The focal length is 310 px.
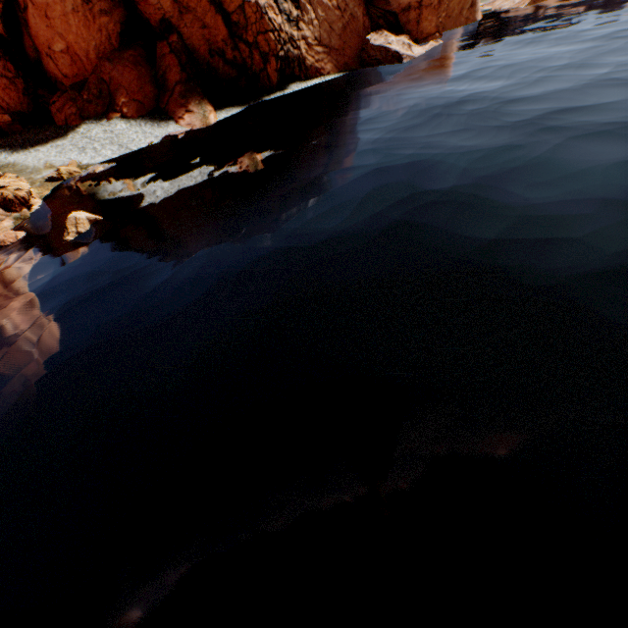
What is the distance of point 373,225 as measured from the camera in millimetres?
12500

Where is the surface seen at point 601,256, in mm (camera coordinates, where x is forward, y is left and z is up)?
(9008, -8262, 1647)

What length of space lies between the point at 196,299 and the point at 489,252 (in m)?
10.00

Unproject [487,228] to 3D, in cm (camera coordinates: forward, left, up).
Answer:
(1096, -605, 300)

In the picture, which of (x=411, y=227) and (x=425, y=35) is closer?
(x=411, y=227)

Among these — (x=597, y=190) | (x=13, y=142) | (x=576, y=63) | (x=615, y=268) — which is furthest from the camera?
(x=13, y=142)

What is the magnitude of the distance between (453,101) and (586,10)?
106 ft

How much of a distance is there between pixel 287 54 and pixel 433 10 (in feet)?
67.4

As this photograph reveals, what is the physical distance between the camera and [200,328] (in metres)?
10.2

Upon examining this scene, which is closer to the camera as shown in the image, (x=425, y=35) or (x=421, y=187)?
(x=421, y=187)

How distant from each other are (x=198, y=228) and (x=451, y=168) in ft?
40.6

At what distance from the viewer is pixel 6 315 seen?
13016 mm

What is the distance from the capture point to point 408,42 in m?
36.2

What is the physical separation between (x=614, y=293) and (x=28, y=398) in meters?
16.6

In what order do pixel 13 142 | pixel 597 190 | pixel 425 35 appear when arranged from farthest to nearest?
pixel 425 35, pixel 13 142, pixel 597 190

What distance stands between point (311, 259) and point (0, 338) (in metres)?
12.2

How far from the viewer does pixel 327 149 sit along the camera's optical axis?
19.7 meters

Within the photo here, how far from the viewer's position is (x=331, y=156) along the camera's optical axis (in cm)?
1870

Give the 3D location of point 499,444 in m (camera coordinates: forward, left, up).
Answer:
(6.09, -3.61, -2.54)

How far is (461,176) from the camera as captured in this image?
45.7 ft

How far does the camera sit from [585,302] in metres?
8.02

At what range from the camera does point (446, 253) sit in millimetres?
10406

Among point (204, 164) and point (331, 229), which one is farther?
point (204, 164)
